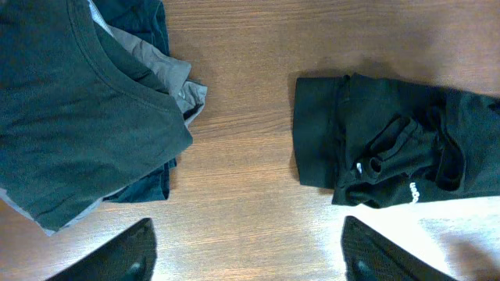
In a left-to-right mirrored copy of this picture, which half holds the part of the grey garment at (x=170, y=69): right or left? right
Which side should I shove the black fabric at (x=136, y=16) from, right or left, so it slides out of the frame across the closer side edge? right
